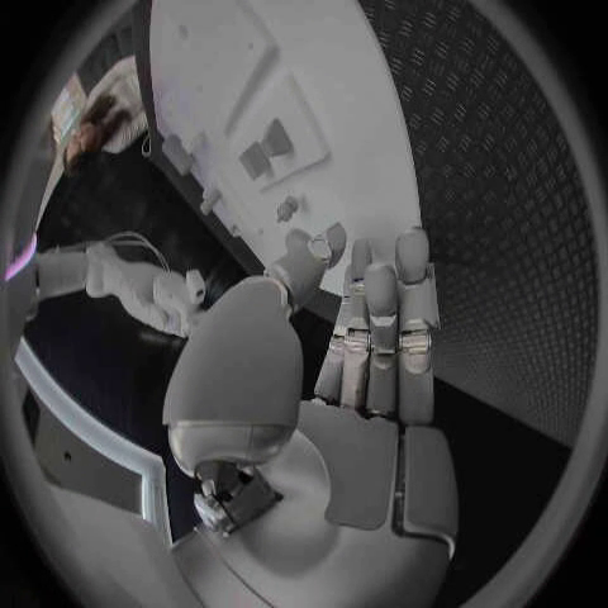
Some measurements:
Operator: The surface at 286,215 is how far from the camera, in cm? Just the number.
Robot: 13.8
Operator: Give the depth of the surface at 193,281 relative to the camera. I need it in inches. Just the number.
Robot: 10.8
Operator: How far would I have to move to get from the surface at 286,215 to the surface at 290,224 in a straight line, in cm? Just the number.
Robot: 7.0
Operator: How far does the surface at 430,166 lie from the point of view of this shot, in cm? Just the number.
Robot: 6.8
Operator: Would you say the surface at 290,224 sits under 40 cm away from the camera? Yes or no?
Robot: Yes.
